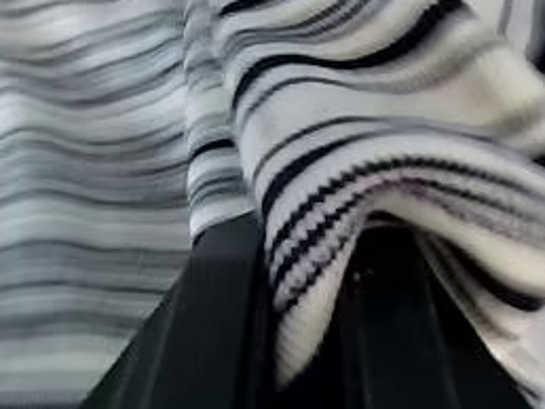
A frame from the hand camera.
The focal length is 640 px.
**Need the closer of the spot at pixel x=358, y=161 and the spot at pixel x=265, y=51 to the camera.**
The spot at pixel x=358, y=161.

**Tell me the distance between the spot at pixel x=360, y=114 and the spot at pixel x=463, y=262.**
Approximately 0.021 metres.

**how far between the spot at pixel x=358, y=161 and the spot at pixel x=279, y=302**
Approximately 0.017 metres.

